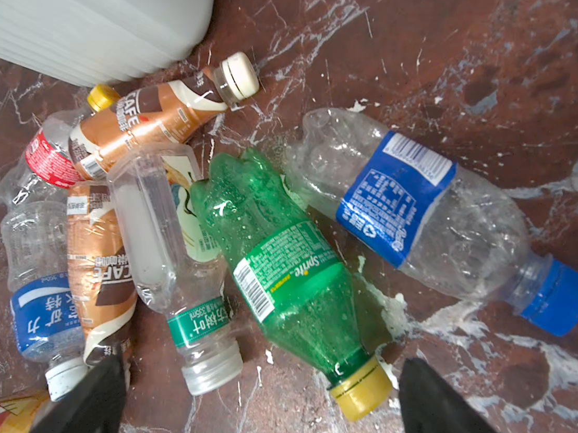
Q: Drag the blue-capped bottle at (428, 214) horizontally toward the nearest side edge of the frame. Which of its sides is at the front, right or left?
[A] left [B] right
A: [B]
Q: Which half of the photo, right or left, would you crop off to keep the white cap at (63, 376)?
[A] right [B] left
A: [A]
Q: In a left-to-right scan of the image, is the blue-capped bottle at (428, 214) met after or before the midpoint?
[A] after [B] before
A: [A]
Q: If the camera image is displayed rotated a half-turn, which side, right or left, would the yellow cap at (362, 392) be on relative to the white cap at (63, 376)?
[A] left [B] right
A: [A]
